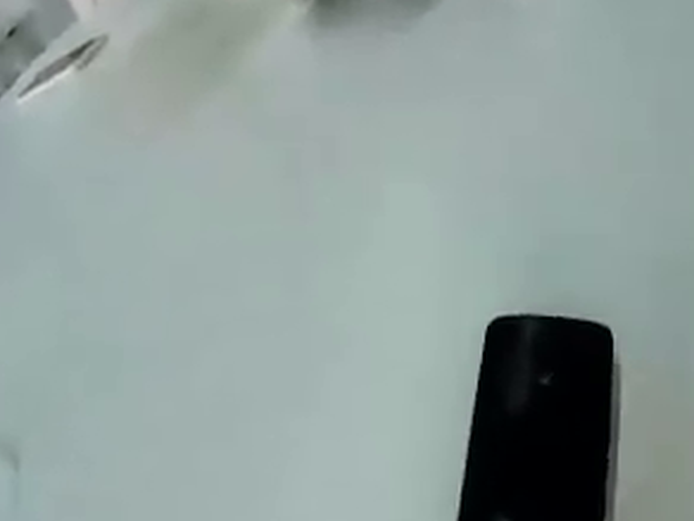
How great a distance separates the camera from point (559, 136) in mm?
192

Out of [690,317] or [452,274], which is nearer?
[690,317]

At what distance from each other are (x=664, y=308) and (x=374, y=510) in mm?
111

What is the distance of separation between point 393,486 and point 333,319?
0.061 m

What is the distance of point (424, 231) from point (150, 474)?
0.134m

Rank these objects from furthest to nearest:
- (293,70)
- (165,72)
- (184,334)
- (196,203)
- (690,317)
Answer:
(165,72), (293,70), (196,203), (184,334), (690,317)

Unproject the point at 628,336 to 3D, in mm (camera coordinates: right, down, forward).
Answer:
(86, 22, 135)

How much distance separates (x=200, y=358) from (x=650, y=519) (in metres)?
0.162

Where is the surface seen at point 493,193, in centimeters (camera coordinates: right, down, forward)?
(5.4, -2.6, 18.3)

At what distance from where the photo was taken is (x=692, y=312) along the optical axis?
0.431 ft

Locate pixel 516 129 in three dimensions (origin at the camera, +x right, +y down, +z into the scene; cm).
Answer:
(6.8, -5.8, 20.1)

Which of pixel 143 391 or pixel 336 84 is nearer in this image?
pixel 143 391

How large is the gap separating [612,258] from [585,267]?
0.010m

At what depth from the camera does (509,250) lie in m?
0.166

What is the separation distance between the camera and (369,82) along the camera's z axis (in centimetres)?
25.3

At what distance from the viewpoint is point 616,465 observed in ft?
0.376

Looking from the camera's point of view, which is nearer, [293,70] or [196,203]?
[196,203]

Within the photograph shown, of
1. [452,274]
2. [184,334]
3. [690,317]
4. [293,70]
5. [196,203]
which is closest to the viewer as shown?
[690,317]

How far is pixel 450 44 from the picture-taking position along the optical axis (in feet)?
0.843

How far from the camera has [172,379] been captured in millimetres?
184

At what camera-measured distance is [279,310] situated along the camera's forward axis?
183mm

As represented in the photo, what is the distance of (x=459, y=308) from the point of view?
0.159m

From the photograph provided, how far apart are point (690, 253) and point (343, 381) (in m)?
0.127
